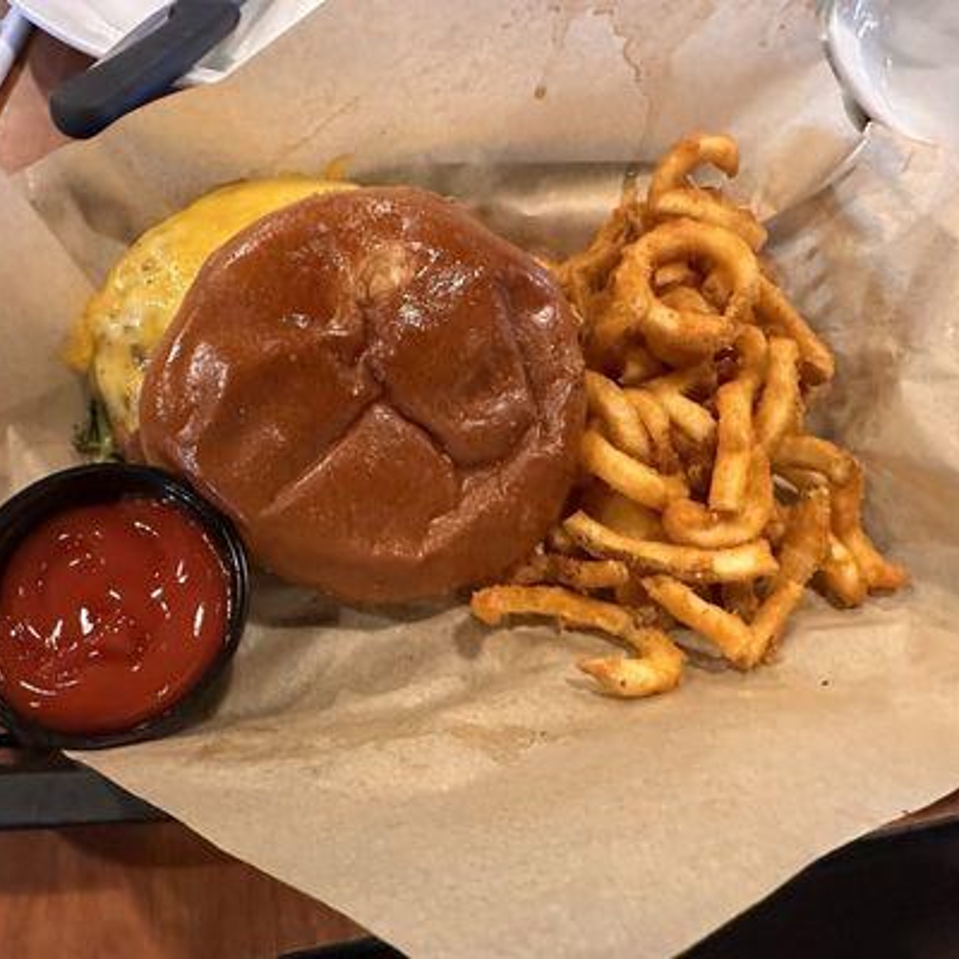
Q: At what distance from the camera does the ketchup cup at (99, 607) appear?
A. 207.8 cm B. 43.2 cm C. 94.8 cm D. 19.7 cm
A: B. 43.2 cm
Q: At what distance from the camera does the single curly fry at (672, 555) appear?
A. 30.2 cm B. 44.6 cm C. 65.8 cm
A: B. 44.6 cm
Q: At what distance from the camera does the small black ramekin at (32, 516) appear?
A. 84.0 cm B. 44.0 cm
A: B. 44.0 cm
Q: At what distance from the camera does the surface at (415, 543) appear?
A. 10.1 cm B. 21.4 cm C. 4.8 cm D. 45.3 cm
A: D. 45.3 cm
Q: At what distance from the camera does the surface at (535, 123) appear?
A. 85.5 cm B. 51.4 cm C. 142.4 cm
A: B. 51.4 cm
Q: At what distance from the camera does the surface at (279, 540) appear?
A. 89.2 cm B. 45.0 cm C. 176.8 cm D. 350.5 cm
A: B. 45.0 cm
